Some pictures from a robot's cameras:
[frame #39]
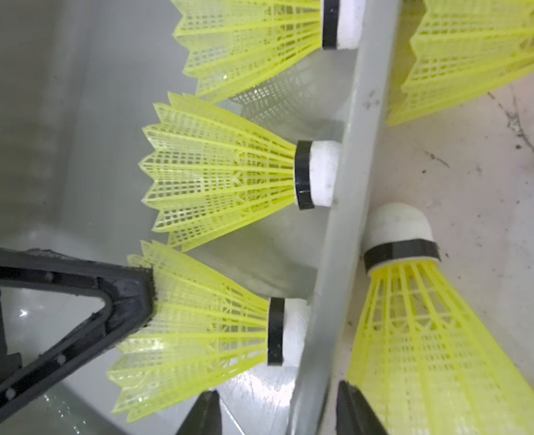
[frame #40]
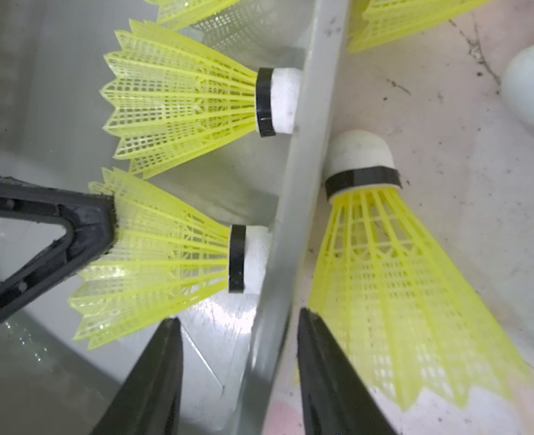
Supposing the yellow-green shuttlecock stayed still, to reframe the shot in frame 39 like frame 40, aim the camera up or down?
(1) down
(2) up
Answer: 1
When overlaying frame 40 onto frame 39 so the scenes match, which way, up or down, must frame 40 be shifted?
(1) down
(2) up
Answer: 1
